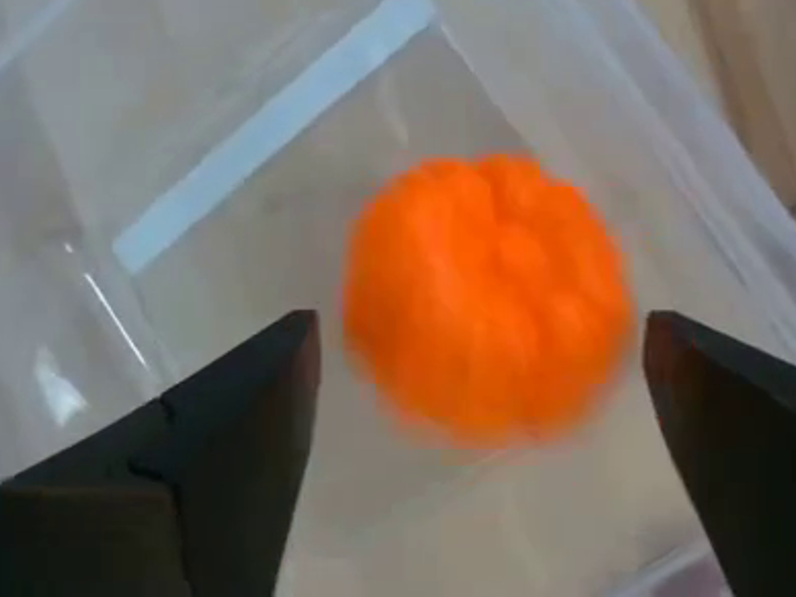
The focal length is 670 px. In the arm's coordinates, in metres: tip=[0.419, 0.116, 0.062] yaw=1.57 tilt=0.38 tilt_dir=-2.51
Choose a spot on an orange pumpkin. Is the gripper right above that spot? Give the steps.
Orange pumpkin: pixel (489, 306)
Going straight down, the gripper lands at: (514, 321)
Offset right in the image ≈ -0.004 m
Offset up in the image ≈ 0.002 m
Image right, in the arm's axes = (cos(yaw), sin(yaw)) = (cos(1.57), sin(1.57)) = (0.001, 1.000)
Image up, in the arm's axes = (-sin(yaw), cos(yaw)) = (-1.000, 0.001)
Move = offset right × image right + offset up × image up = -0.004 × (0.001, 1.000) + 0.002 × (-1.000, 0.001) = (-0.002, -0.004) m
Target = tip + move = (0.419, 0.116) + (-0.002, -0.004) = (0.417, 0.112) m
Length of the move = √((-0.002)² + (-0.004)²) = 0.004 m
Lined up (within 0.02 m)? 0.004 < 0.02, so yes
